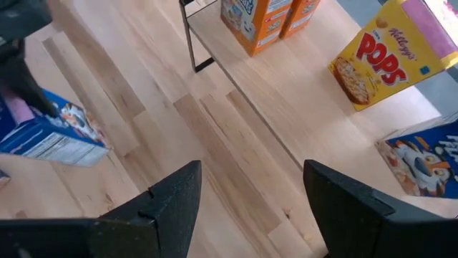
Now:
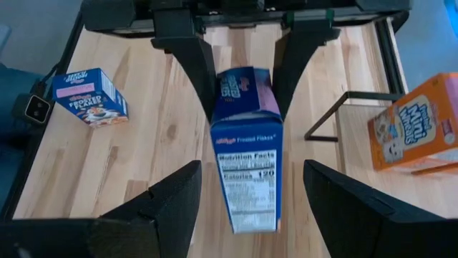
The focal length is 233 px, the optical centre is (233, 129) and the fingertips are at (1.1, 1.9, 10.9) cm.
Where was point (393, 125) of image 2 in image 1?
[234, 5]
